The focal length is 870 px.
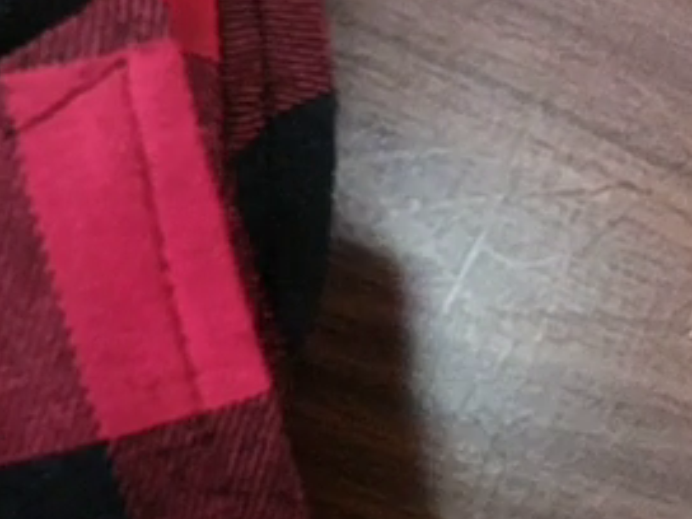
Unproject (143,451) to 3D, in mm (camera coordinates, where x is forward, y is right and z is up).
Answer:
(76, -18, -18)

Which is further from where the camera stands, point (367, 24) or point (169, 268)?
point (367, 24)

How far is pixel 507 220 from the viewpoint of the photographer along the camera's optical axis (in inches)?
4.49

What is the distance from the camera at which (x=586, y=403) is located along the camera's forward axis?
0.366 ft

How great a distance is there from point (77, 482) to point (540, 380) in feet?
0.206

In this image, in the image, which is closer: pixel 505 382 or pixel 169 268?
pixel 169 268

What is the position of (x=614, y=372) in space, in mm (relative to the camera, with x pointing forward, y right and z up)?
(112, 36, -15)

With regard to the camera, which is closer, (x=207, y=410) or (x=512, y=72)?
(x=207, y=410)

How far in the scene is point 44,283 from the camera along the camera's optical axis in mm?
72

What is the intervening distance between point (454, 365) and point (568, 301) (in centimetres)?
1.7

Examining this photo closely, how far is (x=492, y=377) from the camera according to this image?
11.2 centimetres

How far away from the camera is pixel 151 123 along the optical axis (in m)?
0.075

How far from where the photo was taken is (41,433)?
73 mm

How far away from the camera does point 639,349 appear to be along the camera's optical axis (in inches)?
4.41

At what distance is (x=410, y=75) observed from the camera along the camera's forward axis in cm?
11.6

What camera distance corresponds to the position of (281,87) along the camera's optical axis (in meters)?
0.111

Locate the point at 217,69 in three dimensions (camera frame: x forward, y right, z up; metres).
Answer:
(0.108, -0.016, 0.024)

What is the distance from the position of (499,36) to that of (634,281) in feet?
0.124

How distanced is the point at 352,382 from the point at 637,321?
3.9 centimetres

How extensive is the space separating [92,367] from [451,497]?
2.22 inches
